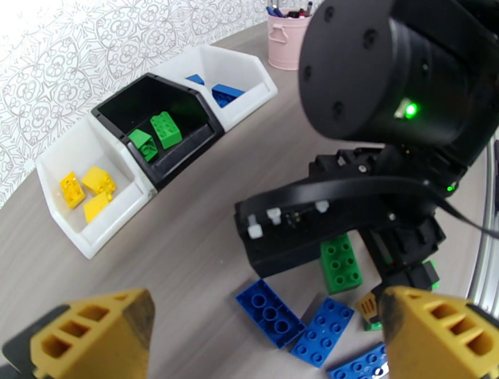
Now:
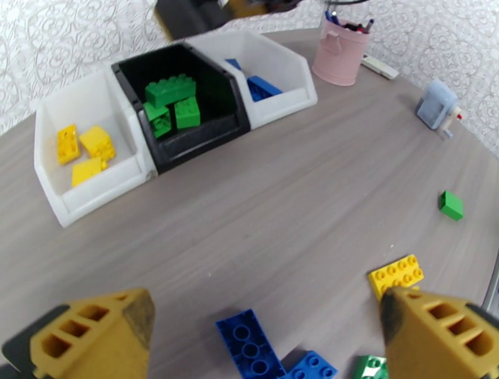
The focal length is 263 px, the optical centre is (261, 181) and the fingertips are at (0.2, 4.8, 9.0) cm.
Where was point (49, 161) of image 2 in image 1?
[61, 207]
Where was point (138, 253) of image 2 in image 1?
[159, 260]
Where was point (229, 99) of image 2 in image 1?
[200, 111]
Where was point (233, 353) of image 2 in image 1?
[256, 320]
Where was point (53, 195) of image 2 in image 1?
[73, 234]
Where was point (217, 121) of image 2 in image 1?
[195, 133]
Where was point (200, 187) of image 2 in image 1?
[196, 192]
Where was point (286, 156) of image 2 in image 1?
[262, 145]
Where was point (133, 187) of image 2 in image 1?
[140, 207]
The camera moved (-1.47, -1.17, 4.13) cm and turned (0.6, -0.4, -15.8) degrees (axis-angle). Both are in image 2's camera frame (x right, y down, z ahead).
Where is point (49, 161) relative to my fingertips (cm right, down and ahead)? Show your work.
Match in image 1: (61, 207)
Lens distortion: too large to triangulate
Depth by eye ≈ 20.5 cm
Right of the camera ≈ -22.9 cm
Down from the camera ≈ -2.1 cm
From the fingertips = (right, down, depth) - fingertips = (-22.9, -2.1, 20.5) - (0.2, 4.8, 9.0) = (-23.1, -6.9, 11.5) cm
If I closed now, would that point be between the fingertips? no
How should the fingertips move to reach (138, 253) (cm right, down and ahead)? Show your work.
Match in image 1: (159, 260)
Lens distortion: too large to triangulate
Depth by eye ≈ 22.1 cm
Right of the camera ≈ -11.7 cm
Down from the camera ≈ 6.9 cm
From the fingertips = (right, down, depth) - fingertips = (-11.7, 6.9, 22.1) - (0.2, 4.8, 9.0) = (-11.9, 2.1, 13.1) cm
If I closed now, would that point be between the fingertips? no
